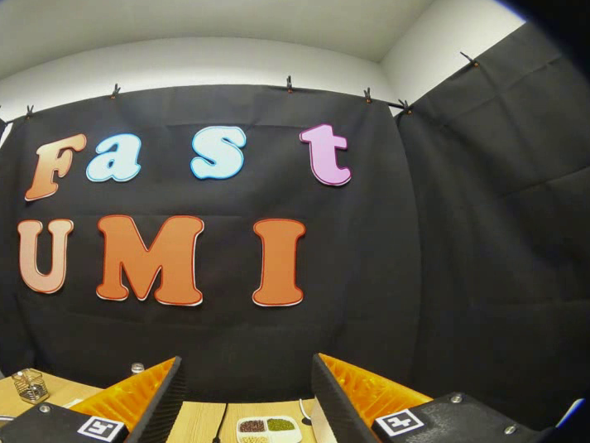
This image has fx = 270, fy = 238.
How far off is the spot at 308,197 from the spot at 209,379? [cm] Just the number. 73.1
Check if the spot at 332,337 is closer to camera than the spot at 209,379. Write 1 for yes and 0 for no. 0
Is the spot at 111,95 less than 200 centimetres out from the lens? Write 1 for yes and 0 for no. 1
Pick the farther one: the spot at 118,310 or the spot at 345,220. spot at 345,220
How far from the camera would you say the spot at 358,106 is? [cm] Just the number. 109.8
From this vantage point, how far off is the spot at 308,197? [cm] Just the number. 87.5
